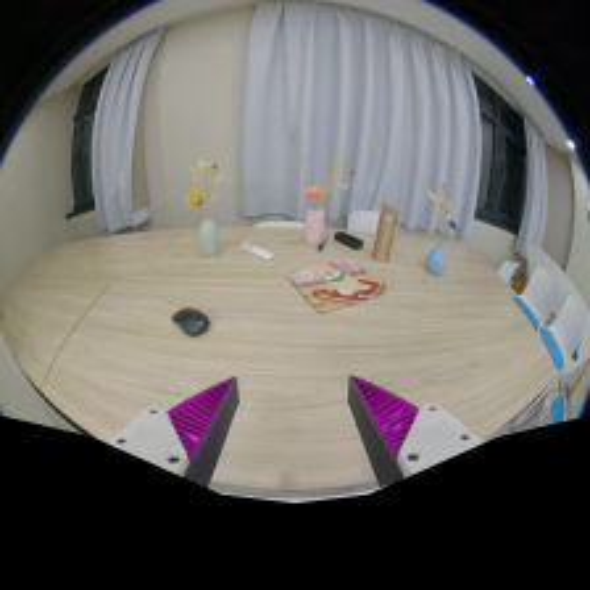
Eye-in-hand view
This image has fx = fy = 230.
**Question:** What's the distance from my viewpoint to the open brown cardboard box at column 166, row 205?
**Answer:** I can't see the open brown cardboard box here.

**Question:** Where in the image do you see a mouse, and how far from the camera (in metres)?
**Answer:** column 190, row 322, 0.454 m

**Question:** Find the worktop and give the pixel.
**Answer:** column 133, row 356

